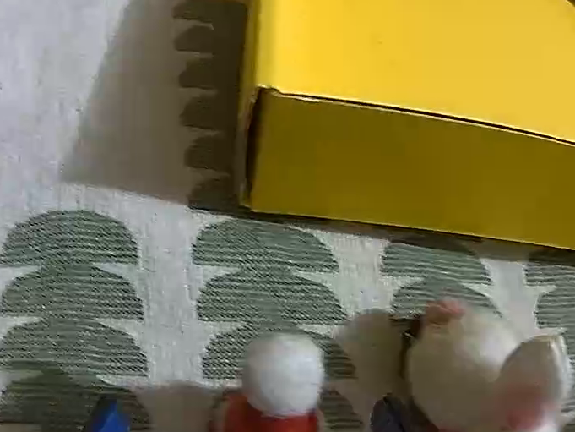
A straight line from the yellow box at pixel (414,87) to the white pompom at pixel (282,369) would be 15 cm long.
